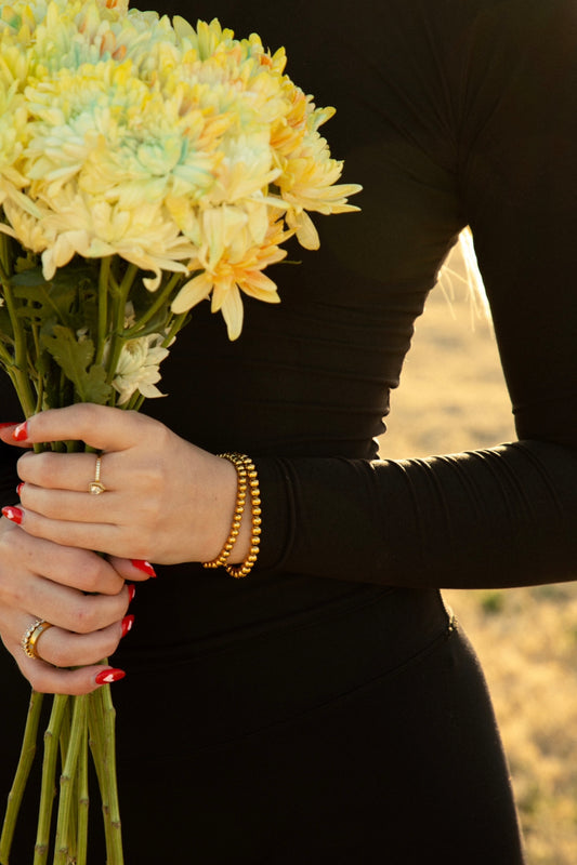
What's the depth of the stacked beaded bracelet at (237, 516) in this frame in centimetres? Leave out the unit.
87
Which has the lower depth value, the spot at pixel (325, 508) or the pale yellow flower at (234, 275)?
pale yellow flower at (234, 275)
Depth estimate for the spot at pixel (84, 524), please. Report lengths in centimetres. Leave out the unit.
82
Please tell me the depth of the spot at pixel (123, 105) as seen from the camera. Report lengths in centimetres. Leave out the unit.
72
what's the real distance the spot at pixel (123, 105) to the stacked beaded bracelet at (237, 516)
Report lengths in centimetres. Leave out the unit.
25
what is distance between the pale yellow flower at (234, 275) and the spot at pixel (325, 508)
Report lengths in centimetres. Leave out the unit.
18
Guess how far the spot at pixel (71, 712) is from the lens. Report lengths in centimetres. Leave out the unit.
84
